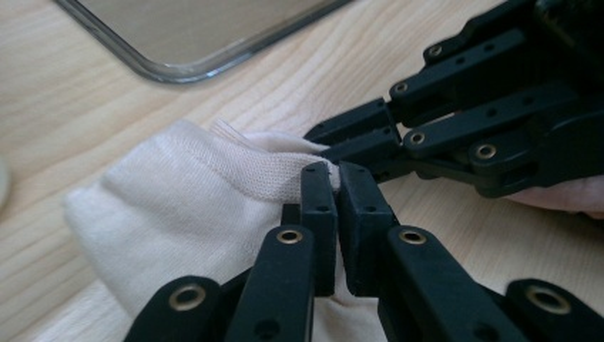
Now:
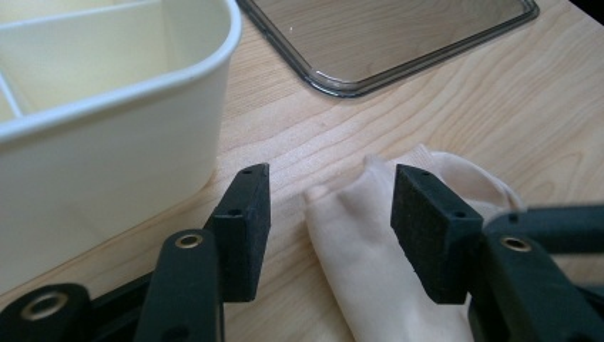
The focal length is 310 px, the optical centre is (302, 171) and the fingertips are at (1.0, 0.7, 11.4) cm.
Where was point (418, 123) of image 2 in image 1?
[284, 93]
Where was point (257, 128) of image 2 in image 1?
[79, 139]
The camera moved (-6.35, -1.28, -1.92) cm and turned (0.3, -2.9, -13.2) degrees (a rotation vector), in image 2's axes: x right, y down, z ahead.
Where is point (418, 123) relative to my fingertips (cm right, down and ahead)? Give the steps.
Match in image 1: (284, 93)
Lens distortion: small
Corrected for the turn = (284, 93) rotated by (-0.3, 2.9, 13.2) degrees = (318, 94)
Disparity in x = 318 − 418 = -100 px
Pixels from centre = 318 − 302 = 16 px
Depth = (focal length × move right − pixels from centre × move ahead) / disparity = (310 × (-6.35) − 16 × (-1.92)) / (-100) = (-1968.5 − (-30.72)) / (-100) = -1937.78 / (-100) = 19.4 cm
Right of the camera = (x − centre x) × depth / focal length = (418 − 302) × 19.4 / 310 = 7.3 cm
Down from the camera = (y − centre y) × depth / focal length = (123 − 171) × 19.4 / 310 = -3.0 cm
Offset = (right, down, depth) − fingertips = (7.3, -3.0, 19.4) − (1.0, 0.7, 11.4) = (6.3, -3.7, 8.0) cm
Between the fingers? no
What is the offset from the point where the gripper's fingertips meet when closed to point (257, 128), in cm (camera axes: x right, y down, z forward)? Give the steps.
Match in image 1: (79, 139)
Lens distortion: small
Corrected for the turn = (79, 139) rotated by (-0.3, 2.9, 13.2) degrees = (114, 95)
Disparity in x = 114 − 257 = -143 px
Pixels from centre = 114 − 302 = -188 px
Depth = (focal length × move right − pixels from centre × move ahead) / disparity = (310 × (-6.35) − (-188) × (-1.92)) / (-143) = (-1968.5 − 360.96) / (-143) = -2329.46 / (-143) = 16.3 cm
Right of the camera = (x − centre x) × depth / focal length = (257 − 302) × 16.3 / 310 = -2.4 cm
Down from the camera = (y − centre y) × depth / focal length = (128 − 171) × 16.3 / 310 = -2.3 cm
Offset = (right, down, depth) − fingertips = (-2.4, -2.3, 16.3) − (1.0, 0.7, 11.4) = (-3.4, -3.0, 4.9) cm
Between the fingers? no
